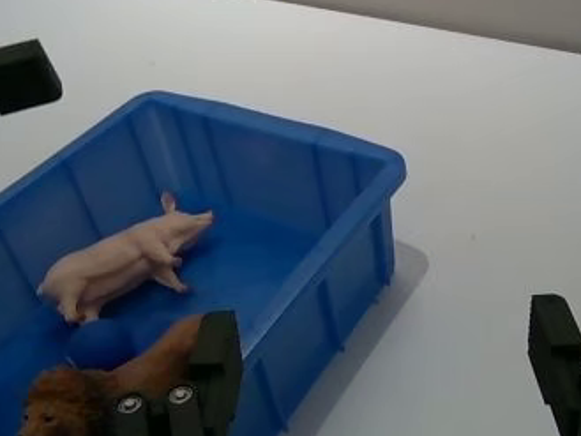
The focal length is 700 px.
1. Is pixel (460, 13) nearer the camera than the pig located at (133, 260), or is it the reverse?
The pig located at (133, 260)
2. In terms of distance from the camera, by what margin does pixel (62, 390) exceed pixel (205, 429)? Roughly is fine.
About 117 mm
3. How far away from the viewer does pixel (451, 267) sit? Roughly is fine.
About 370 mm
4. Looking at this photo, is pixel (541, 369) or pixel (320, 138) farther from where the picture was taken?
Pixel (320, 138)
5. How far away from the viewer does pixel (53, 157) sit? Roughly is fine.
About 379 mm
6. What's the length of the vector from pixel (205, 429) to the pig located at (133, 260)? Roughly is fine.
About 240 mm
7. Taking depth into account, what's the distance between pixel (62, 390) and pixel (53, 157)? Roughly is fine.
About 152 mm
